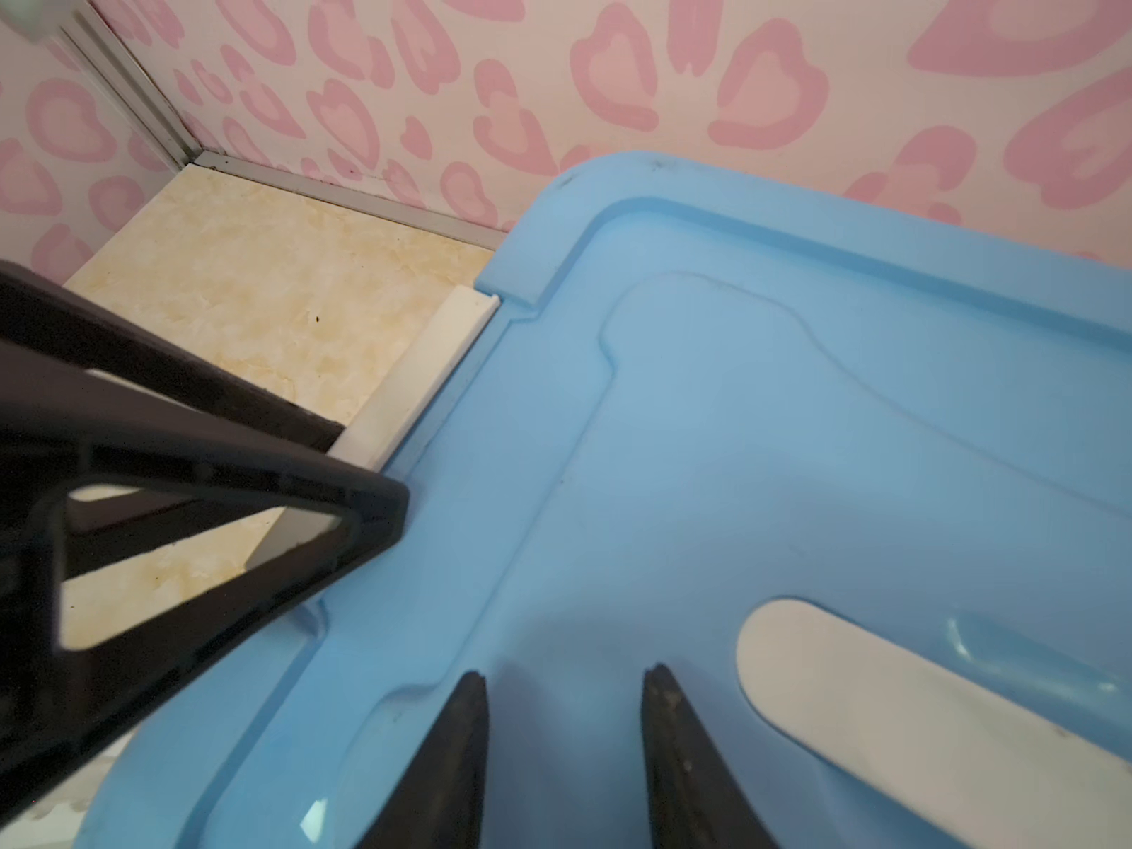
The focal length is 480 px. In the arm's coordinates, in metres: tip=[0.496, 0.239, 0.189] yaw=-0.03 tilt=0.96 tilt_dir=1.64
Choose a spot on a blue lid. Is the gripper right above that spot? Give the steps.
Blue lid: at (778, 390)
Going straight down, the gripper lands at: (557, 696)
Gap right in the image ≈ 0.057 m
Gap up in the image ≈ 0.063 m
Image right, in the arm's axes = (cos(yaw), sin(yaw)) = (cos(-0.03), sin(-0.03)) = (1.000, -0.030)
Image up, in the arm's axes = (-sin(yaw), cos(yaw)) = (0.030, 1.000)
Move = gap right * image right + gap up * image up = 0.057 * (1.000, -0.030) + 0.063 * (0.030, 1.000) = (0.059, 0.061) m
Target = tip + move = (0.496, 0.239) + (0.059, 0.061) = (0.555, 0.300) m
Length of the move = sqrt(0.059^2 + 0.061^2) = 0.085 m
Lined up (within 0.02 m)? 0.085 >= 0.02, so no
